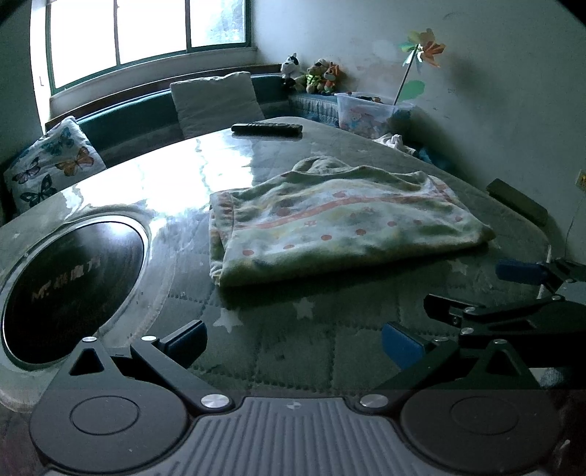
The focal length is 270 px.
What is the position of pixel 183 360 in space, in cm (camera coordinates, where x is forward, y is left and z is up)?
(11.2, 5.2, -4.8)

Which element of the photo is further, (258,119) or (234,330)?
(258,119)

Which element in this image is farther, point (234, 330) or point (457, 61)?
point (457, 61)

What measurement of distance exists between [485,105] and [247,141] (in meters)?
1.31

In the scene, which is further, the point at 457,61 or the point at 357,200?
the point at 457,61

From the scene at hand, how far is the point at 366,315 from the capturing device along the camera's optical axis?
206 millimetres

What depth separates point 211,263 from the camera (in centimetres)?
23.5

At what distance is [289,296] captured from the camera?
0.22m

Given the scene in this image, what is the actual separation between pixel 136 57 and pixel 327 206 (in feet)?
8.95

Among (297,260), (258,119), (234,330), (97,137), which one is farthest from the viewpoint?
(258,119)

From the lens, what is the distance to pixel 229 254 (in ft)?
0.71

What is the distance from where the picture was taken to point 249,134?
57.0 centimetres

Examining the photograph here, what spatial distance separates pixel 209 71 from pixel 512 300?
2687 millimetres

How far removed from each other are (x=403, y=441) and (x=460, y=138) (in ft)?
5.41

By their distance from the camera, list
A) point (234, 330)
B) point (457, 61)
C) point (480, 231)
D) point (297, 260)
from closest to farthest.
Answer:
point (234, 330), point (297, 260), point (480, 231), point (457, 61)

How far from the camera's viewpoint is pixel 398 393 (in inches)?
2.48

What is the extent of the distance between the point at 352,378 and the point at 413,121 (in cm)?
168.9

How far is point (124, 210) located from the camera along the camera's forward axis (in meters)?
0.34

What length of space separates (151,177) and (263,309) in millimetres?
358

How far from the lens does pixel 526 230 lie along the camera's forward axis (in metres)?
0.31

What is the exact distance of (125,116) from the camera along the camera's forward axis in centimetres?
134.4

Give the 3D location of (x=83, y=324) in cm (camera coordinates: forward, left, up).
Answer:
(18.9, 19.5, -6.2)

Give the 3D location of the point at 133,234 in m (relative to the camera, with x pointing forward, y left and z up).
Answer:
(0.289, 0.197, 0.028)
